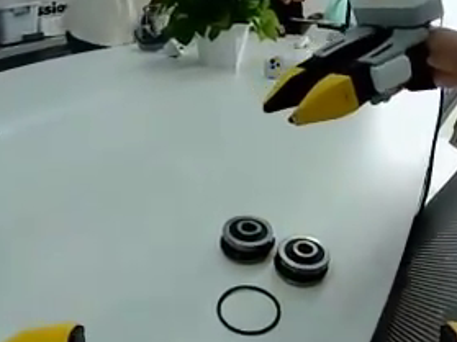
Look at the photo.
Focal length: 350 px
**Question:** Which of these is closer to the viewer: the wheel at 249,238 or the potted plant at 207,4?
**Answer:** wheel

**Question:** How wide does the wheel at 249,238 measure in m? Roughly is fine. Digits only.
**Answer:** 0.04

